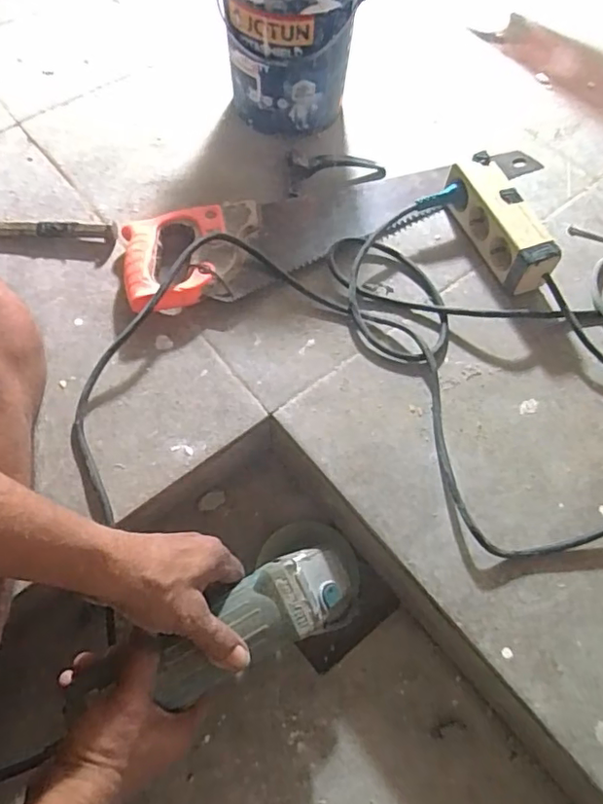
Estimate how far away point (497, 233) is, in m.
0.59
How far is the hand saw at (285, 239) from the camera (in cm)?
62.4
